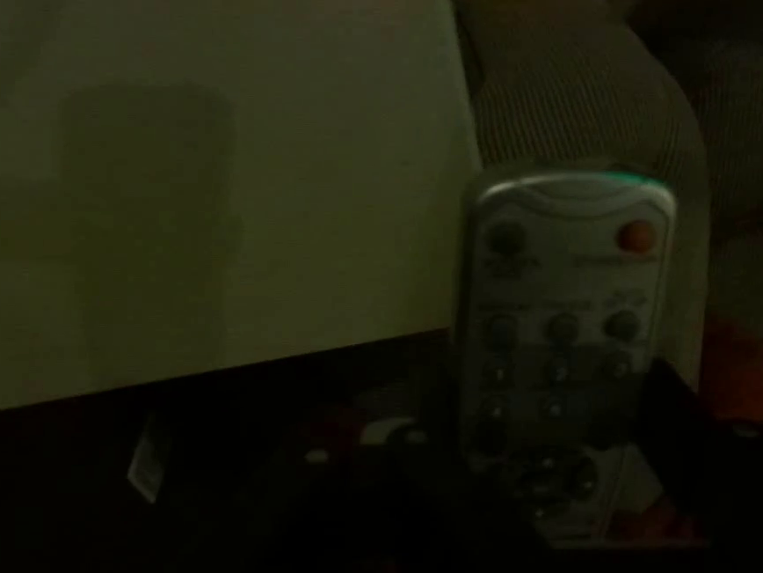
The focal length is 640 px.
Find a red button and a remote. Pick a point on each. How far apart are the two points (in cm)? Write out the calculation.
Red button: pixel (635, 234), depth ≈ 14.2 cm
Remote: pixel (569, 227), depth ≈ 14.0 cm
Difference in the image plane ≈ 1.5 cm
Depth difference = 14.2 - 14.0 = 0.2 cm
Distance = √(difference in the image plane² + depth difference²) = √(1.5² + 0.2²) = 1.5 cm
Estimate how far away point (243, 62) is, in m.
0.225
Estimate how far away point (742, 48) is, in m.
0.592
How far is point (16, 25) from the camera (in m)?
0.216
